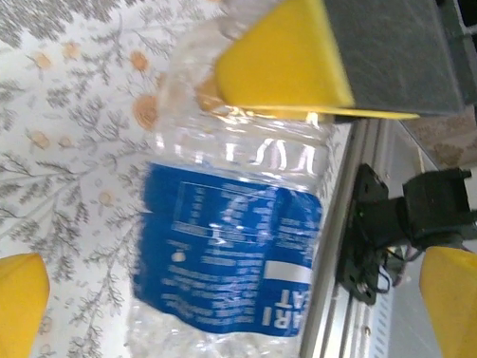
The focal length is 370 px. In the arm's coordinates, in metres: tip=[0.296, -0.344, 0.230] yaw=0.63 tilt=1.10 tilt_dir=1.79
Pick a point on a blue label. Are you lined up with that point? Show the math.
Blue label: pixel (226, 238)
Spot straight below the gripper: (177, 281)
Gap right in the image ~ 0.008 m
Gap up in the image ~ 0.011 m
Image right, in the arm's axes = (cos(yaw), sin(yaw)) = (cos(0.63), sin(0.63)) = (0.808, 0.589)
Image up, in the arm's axes = (-sin(yaw), cos(yaw)) = (-0.589, 0.808)
Move = gap right * image right + gap up * image up = 0.008 * (0.808, 0.589) + 0.011 * (-0.589, 0.808) = (0.000, 0.014) m
New position = tip + move = (0.296, -0.344) + (0.000, 0.014) = (0.296, -0.330) m
Length of the move = sqrt(0.000**2 + 0.014**2) = 0.014 m
Lined up (within 0.02 m)? 0.014 < 0.02, so yes
